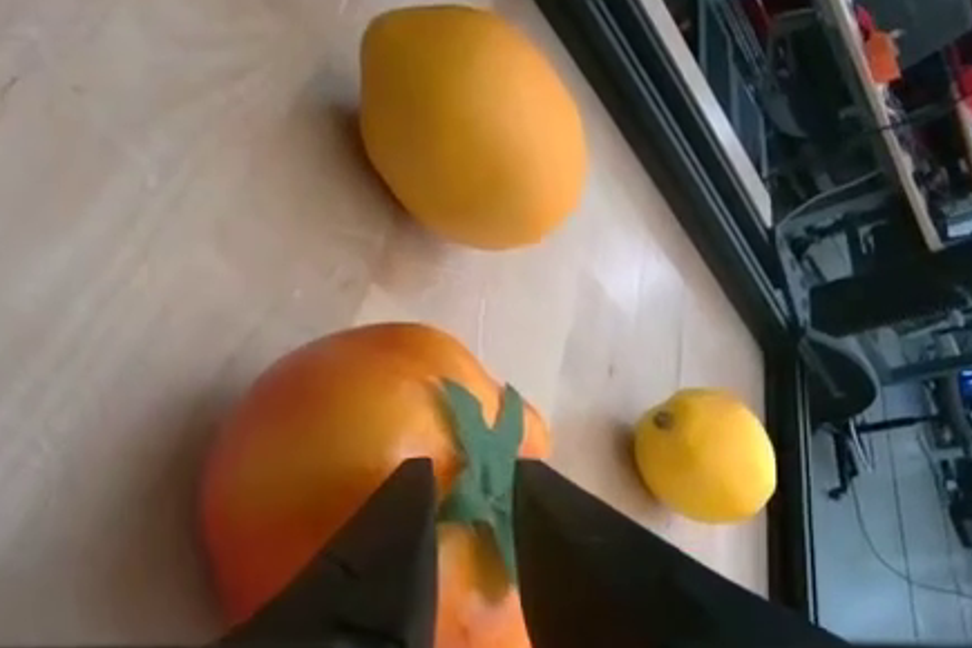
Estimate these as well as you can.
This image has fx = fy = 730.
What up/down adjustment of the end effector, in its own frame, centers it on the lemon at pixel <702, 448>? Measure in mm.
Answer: Down by 73 millimeters
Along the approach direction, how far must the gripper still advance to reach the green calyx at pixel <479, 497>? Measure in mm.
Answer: 9 millimeters
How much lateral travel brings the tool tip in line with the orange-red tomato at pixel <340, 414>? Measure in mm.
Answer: Left by 21 millimeters
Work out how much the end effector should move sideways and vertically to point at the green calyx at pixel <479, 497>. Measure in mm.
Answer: Right by 2 millimeters, down by 7 millimeters
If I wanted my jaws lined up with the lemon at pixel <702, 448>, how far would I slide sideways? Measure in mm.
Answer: Right by 104 millimeters
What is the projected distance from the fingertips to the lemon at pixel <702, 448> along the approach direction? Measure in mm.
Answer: 154 millimeters
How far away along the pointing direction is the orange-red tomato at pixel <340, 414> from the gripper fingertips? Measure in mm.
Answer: 14 millimeters
